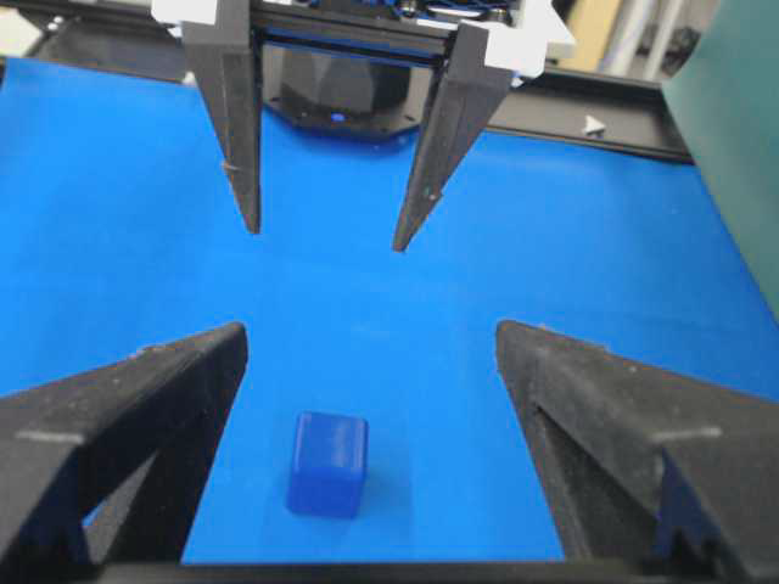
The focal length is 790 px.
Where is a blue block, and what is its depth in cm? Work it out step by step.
Location: (329, 473)
Opposite edges: (323, 515), (335, 414)
Apparent size = sqrt((335 - 323)^2 + (515 - 414)^2) = 102 px
Physical size ≈ 5.4 cm
Distance = focal length * physical size / apparent size = 790 * 5.4 / 102 = 41.8 cm
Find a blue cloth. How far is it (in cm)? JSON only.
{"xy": [604, 248], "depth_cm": 66.1}
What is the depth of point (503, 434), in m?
0.498
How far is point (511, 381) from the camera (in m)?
0.149
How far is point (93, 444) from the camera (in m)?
0.091
